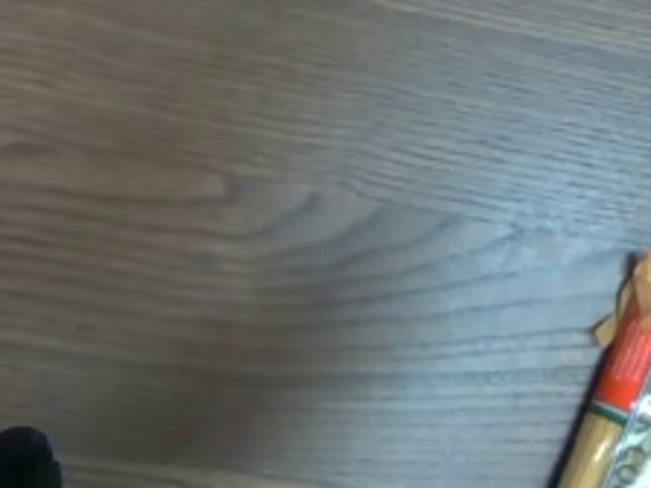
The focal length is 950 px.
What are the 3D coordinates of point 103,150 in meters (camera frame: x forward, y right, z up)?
(0.439, -0.092, 0.042)

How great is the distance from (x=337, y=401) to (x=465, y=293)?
73mm

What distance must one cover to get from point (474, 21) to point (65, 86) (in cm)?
18.2

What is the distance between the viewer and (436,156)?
17.17 inches

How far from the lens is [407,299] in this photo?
0.435 metres

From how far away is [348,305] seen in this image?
17.14 inches

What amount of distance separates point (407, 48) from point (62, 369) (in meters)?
0.201

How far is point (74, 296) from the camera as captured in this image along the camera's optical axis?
438 mm

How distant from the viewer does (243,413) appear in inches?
17.13

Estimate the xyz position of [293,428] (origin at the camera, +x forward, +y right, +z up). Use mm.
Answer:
(434, -11, -79)

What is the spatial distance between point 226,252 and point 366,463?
111mm

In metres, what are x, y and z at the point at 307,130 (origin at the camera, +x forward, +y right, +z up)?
(0.438, -0.006, 0.052)

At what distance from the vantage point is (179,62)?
440 mm

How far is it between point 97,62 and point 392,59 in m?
0.128

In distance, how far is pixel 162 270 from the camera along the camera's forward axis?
438mm

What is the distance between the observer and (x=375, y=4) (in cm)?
43.9

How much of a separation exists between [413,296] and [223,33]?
145mm

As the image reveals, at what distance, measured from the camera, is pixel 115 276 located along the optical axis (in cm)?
43.8
